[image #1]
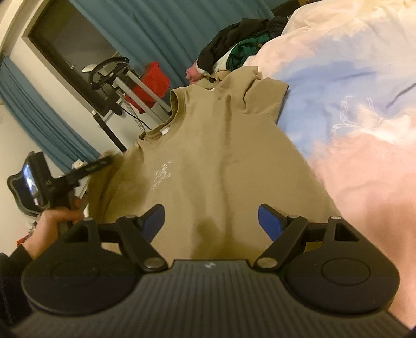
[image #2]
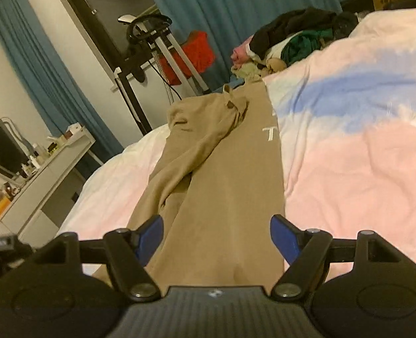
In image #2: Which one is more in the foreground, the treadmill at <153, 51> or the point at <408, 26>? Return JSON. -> {"result": "point at <408, 26>"}
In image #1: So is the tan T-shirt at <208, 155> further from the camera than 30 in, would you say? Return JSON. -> {"result": false}
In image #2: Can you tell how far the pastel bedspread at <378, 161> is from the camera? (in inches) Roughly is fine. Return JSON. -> {"result_in": 10}
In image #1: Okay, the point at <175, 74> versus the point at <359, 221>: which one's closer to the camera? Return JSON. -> {"result": "point at <359, 221>"}
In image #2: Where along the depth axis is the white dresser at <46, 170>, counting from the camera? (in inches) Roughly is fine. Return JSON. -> {"result_in": 51}
